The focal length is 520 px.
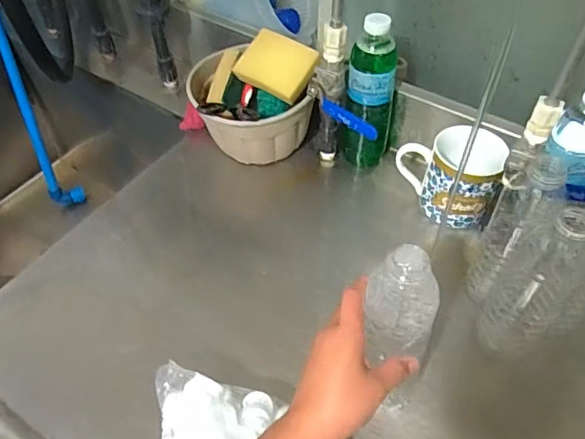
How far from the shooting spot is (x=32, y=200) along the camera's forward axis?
1.185 metres

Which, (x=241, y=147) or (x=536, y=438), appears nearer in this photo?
(x=536, y=438)

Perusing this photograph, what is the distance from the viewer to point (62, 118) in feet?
3.933

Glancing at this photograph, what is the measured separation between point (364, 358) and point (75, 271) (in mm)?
418

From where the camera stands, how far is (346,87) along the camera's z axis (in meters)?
0.667

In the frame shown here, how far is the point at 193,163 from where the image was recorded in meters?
0.746

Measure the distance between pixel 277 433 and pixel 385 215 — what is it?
0.412 m

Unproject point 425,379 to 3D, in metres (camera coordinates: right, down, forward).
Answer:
(0.141, 0.168, 0.545)

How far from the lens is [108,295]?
25.88 inches

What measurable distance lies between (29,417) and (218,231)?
306 mm

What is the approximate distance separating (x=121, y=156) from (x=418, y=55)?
29.45 inches

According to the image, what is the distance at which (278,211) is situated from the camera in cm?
73.1

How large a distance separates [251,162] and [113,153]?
60.3 cm

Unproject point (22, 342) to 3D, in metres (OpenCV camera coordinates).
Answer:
(-0.311, 0.142, 0.594)

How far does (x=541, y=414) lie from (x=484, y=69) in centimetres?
46.3

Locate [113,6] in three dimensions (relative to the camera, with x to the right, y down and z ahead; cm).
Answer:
(-32.1, -38.1, 92.7)

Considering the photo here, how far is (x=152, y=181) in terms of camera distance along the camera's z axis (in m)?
0.740

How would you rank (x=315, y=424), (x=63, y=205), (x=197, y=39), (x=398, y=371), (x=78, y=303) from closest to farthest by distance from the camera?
(x=315, y=424) → (x=398, y=371) → (x=78, y=303) → (x=197, y=39) → (x=63, y=205)

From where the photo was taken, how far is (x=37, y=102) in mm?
1136

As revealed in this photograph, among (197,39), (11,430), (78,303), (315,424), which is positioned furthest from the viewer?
(197,39)

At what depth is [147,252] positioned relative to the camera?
68.8cm

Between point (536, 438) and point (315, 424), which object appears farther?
point (536, 438)

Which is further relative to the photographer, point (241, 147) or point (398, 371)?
point (241, 147)
